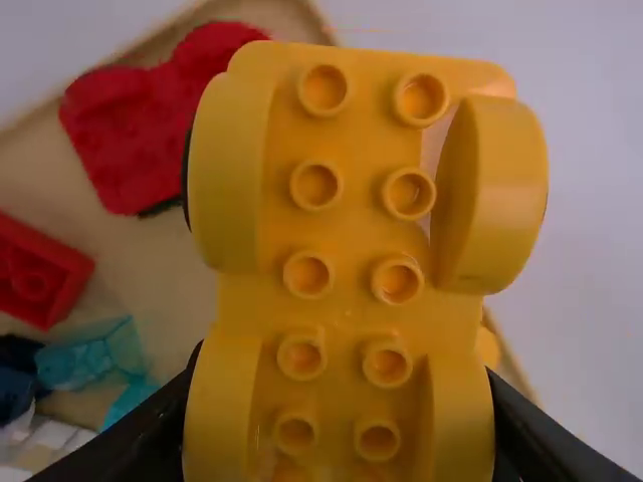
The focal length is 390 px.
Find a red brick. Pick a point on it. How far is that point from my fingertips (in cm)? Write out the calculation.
Where the fingertips would meet: pixel (332, 387), depth: about 9.5 cm
Red brick: pixel (40, 272), depth: about 17.0 cm
Forward = object depth - fingertip depth = 17.0 - 9.5 = 7.5 cm
Right of the fingertips: about -12.8 cm
Down from the fingertips: about -2.2 cm
Total distance = sqrt(forward^2 + right^2 + down^2) = sqrt(7.5^2 + (-12.8)^2 + (-2.2)^2) = 15.0 cm
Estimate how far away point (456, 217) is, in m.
0.064
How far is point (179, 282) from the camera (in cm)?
19.9
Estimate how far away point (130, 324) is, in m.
0.197
